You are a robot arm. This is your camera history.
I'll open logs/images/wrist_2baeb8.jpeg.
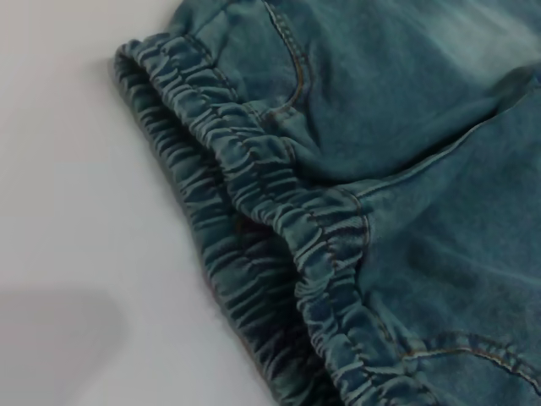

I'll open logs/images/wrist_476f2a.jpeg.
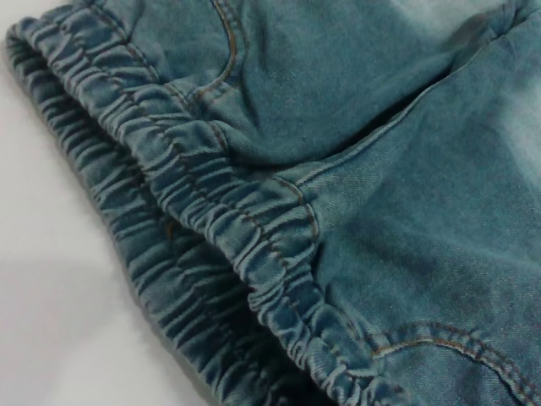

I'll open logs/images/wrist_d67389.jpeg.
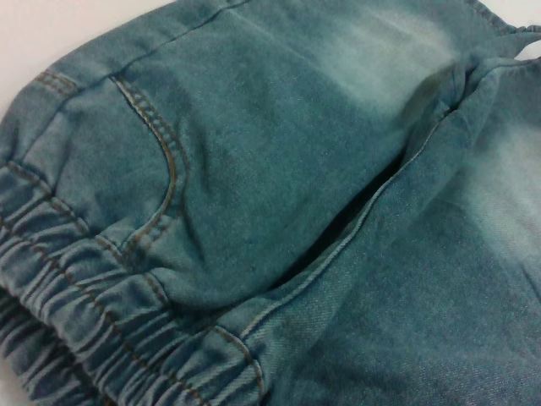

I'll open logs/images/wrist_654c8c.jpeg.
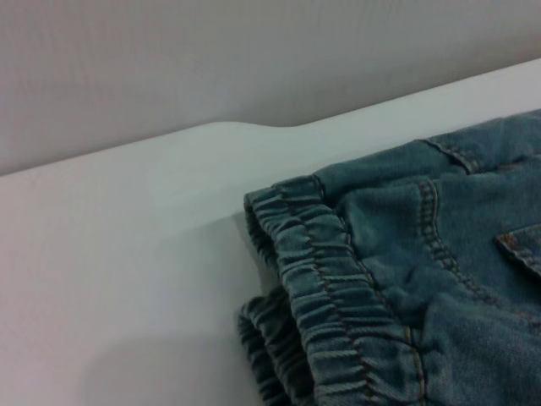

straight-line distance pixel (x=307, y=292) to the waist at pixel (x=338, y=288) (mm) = 15
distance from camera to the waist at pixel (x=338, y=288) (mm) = 230
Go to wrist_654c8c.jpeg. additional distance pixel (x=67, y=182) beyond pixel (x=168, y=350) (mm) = 57
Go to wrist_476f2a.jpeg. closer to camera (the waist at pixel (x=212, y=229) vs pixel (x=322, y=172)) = waist at pixel (x=212, y=229)
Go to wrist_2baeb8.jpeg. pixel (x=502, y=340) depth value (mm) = 262
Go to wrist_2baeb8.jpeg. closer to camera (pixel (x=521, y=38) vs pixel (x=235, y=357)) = pixel (x=235, y=357)
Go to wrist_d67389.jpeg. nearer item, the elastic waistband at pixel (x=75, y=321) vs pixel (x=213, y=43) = elastic waistband at pixel (x=75, y=321)
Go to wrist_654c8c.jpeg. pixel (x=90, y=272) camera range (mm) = 262
